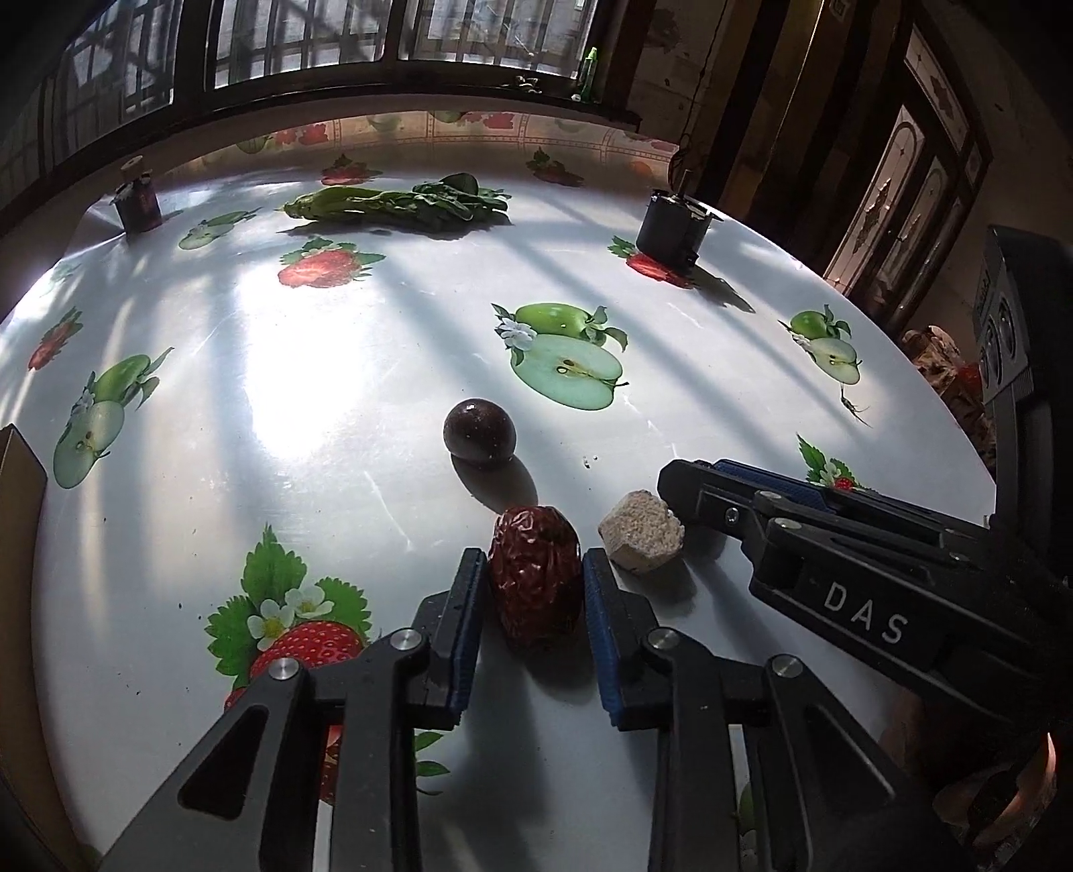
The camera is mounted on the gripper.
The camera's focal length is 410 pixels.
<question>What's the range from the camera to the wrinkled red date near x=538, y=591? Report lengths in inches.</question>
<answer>Around 4.2 in.</answer>
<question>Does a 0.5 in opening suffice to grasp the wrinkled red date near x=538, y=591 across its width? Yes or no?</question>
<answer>No.</answer>
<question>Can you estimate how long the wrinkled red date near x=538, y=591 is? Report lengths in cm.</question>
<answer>Around 3.9 cm.</answer>
